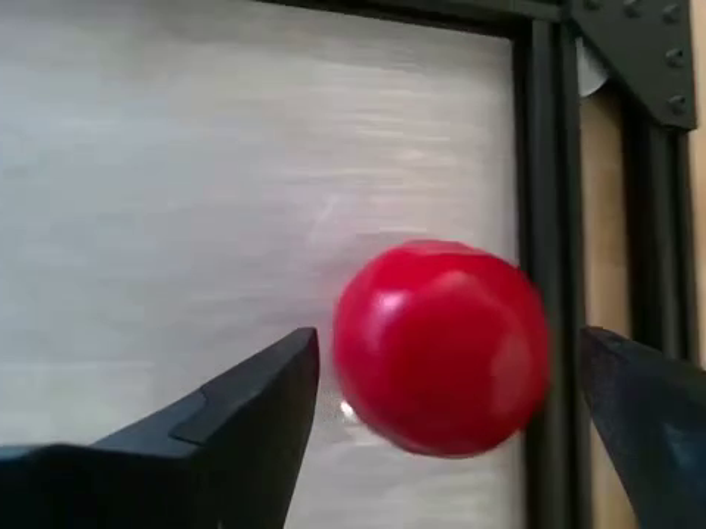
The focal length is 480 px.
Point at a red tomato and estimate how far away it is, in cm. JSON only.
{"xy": [441, 348], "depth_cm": 13.0}
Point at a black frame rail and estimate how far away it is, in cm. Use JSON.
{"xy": [546, 221], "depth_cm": 19.3}
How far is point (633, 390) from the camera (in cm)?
8.4
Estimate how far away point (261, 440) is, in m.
0.073
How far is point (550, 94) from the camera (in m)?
0.196
